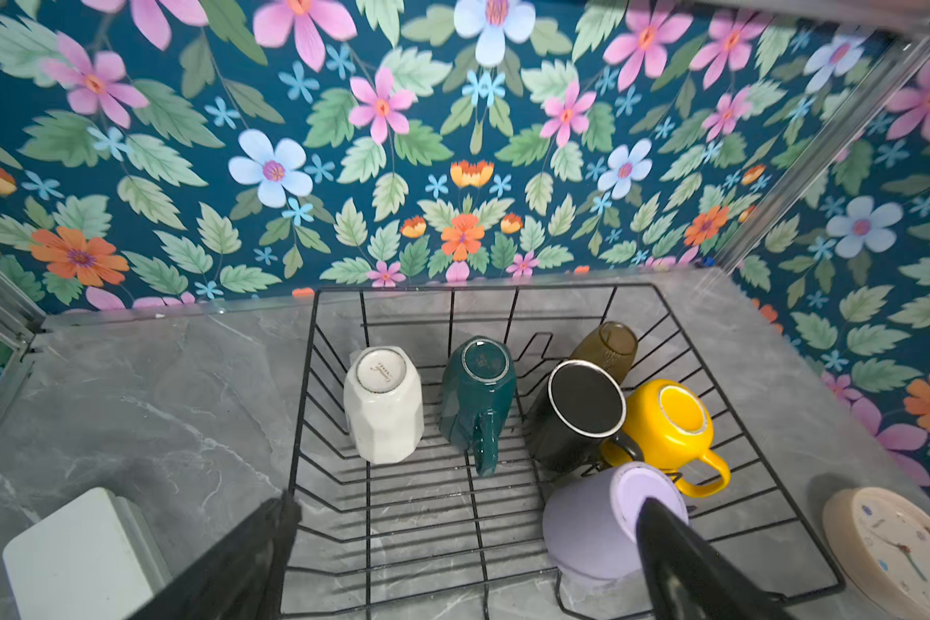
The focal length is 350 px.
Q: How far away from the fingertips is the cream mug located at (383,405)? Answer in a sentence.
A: The cream mug located at (383,405) sits 22.9 centimetres from the gripper's fingertips.
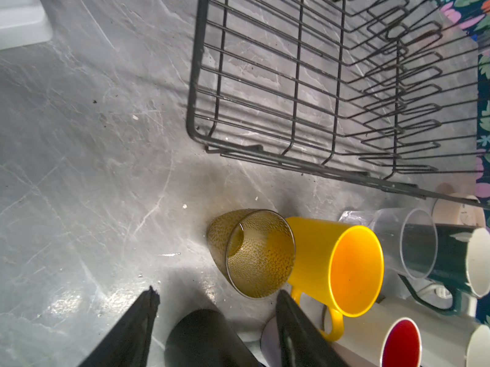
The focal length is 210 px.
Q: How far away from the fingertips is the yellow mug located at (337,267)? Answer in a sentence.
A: The yellow mug located at (337,267) sits 21.9 centimetres from the gripper's fingertips.
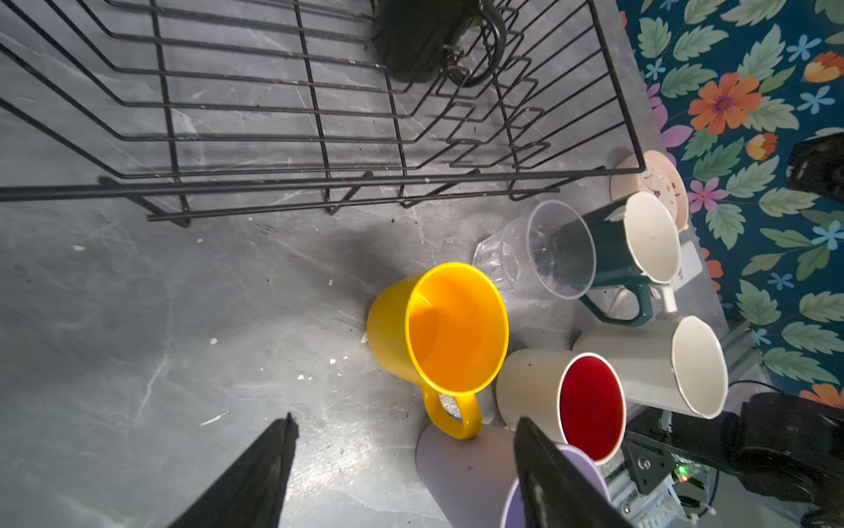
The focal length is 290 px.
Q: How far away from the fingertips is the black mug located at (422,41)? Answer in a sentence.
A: The black mug located at (422,41) sits 28.9 centimetres from the gripper's fingertips.
